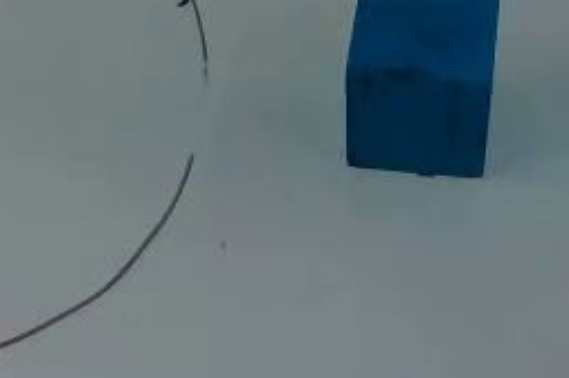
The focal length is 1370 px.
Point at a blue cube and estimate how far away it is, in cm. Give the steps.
Position in the image: (421, 43)
Endpoints: (346, 69), (490, 80)
Size in pixels = sqrt((490 - 346)**2 + (80 - 69)**2) = 144 px
Physical size ~ 4.7 cm
Distance = focal length * physical size / size in pixels = 1370 * 4.7 / 144 = 44.7 cm
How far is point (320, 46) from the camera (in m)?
0.525
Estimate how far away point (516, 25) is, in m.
0.527
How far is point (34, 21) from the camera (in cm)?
54.5
